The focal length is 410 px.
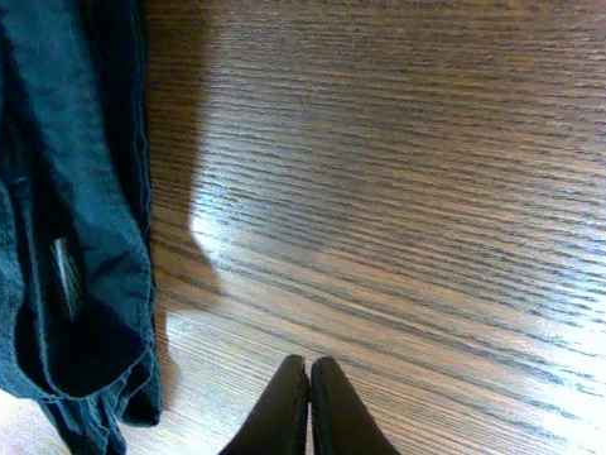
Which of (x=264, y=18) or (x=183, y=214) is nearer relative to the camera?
(x=264, y=18)

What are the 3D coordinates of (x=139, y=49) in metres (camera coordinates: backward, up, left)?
(-0.107, 0.046, 0.043)

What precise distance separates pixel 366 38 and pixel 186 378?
0.15m

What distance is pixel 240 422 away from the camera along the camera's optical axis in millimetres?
168

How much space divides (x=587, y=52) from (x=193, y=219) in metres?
0.11

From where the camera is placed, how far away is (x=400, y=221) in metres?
0.10

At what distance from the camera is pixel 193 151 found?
0.392 feet

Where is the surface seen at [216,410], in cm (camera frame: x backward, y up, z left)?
(-17.2, -7.6, 3.6)

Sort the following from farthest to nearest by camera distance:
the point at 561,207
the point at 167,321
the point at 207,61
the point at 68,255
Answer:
the point at 167,321 → the point at 68,255 → the point at 207,61 → the point at 561,207

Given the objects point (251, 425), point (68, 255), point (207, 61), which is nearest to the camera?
point (251, 425)

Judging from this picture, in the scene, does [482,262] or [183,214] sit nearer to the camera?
[482,262]

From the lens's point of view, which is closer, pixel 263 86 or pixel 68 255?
pixel 263 86

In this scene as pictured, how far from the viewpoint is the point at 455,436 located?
0.399ft

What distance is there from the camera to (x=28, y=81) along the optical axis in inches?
4.31

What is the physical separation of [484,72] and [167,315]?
135mm

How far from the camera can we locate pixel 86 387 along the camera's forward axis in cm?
13.5

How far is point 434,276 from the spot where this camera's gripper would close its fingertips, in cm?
4.0

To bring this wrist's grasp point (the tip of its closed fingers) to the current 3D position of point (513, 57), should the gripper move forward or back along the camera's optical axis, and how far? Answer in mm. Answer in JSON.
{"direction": "back", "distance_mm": 18}

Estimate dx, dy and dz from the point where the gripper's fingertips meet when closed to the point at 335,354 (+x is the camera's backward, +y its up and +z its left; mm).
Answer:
(-34, -5, -9)

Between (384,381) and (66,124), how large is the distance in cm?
11.7

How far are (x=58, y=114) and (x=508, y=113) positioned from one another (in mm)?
111

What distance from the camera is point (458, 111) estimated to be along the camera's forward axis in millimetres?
84

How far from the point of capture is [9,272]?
0.13 meters

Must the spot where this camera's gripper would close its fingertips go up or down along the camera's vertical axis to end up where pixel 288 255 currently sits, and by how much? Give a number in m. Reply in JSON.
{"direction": "up", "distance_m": 0.026}

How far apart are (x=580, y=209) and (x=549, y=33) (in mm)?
35

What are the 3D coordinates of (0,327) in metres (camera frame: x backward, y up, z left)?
(-0.138, -0.034, 0.101)

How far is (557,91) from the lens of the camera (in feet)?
0.25
